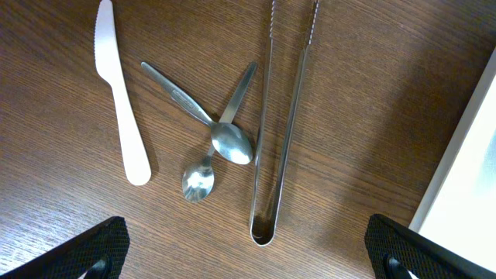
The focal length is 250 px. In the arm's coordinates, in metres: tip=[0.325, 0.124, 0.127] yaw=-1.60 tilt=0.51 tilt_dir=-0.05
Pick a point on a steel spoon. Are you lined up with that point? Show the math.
Steel spoon: at (198, 173)
Spot straight below the gripper: (245, 185)
Gap right in the image ≈ -0.041 m
Gap up in the image ≈ 0.011 m
Image right, in the arm's axes = (cos(yaw), sin(yaw)) = (cos(-1.60), sin(-1.60)) = (-0.029, -1.000)
Image up, in the arm's axes = (-sin(yaw), cos(yaw)) = (1.000, -0.029)
Move = gap right × image right + gap up × image up = -0.041 × (-0.029, -1.000) + 0.011 × (1.000, -0.029) = (0.012, 0.041) m
New position = tip + move = (0.325, 0.124) + (0.012, 0.041) = (0.337, 0.165) m
Distance to move = √(0.012² + 0.041²) = 0.043 m
Lined up (within 0.02 m)? 0.043 ≥ 0.02, so no
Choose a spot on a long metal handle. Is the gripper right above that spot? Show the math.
Long metal handle: at (180, 96)
Spot straight below the gripper: (245, 185)
Gap right in the image ≈ -0.059 m
Gap up in the image ≈ 0.080 m
Image right, in the arm's axes = (cos(yaw), sin(yaw)) = (cos(-1.60), sin(-1.60)) = (-0.029, -1.000)
Image up, in the arm's axes = (-sin(yaw), cos(yaw)) = (1.000, -0.029)
Move = gap right × image right + gap up × image up = -0.059 × (-0.029, -1.000) + 0.080 × (1.000, -0.029) = (0.082, 0.057) m
New position = tip + move = (0.325, 0.124) + (0.082, 0.057) = (0.407, 0.181) m
Distance to move = √(0.082² + 0.057²) = 0.100 m
Lined up (within 0.02 m)? 0.100 ≥ 0.02, so no
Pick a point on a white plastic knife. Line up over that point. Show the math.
White plastic knife: at (135, 158)
Spot straight below the gripper: (245, 185)
Gap right in the image ≈ -0.098 m
Gap up in the image ≈ 0.024 m
Image right, in the arm's axes = (cos(yaw), sin(yaw)) = (cos(-1.60), sin(-1.60)) = (-0.029, -1.000)
Image up, in the arm's axes = (-sin(yaw), cos(yaw)) = (1.000, -0.029)
Move = gap right × image right + gap up × image up = -0.098 × (-0.029, -1.000) + 0.024 × (1.000, -0.029) = (0.027, 0.097) m
New position = tip + move = (0.325, 0.124) + (0.027, 0.097) = (0.352, 0.221) m
Distance to move = √(0.027² + 0.097²) = 0.101 m
Lined up before the move (within 0.02 m)? 0.101 ≥ 0.02, so no
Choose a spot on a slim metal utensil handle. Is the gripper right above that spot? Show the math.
Slim metal utensil handle: at (262, 240)
Spot straight below the gripper: (245, 185)
Gap right in the image ≈ 0.016 m
Gap up in the image ≈ -0.051 m
Image right, in the arm's axes = (cos(yaw), sin(yaw)) = (cos(-1.60), sin(-1.60)) = (-0.029, -1.000)
Image up, in the arm's axes = (-sin(yaw), cos(yaw)) = (1.000, -0.029)
Move = gap right × image right + gap up × image up = 0.016 × (-0.029, -1.000) + (-0.051) × (1.000, -0.029) = (-0.051, -0.015) m
New position = tip + move = (0.325, 0.124) + (-0.051, -0.015) = (0.274, 0.109) m
Distance to move = √((-0.051)² + (-0.015)²) = 0.053 m
Lined up (within 0.02 m)? 0.053 ≥ 0.02, so no
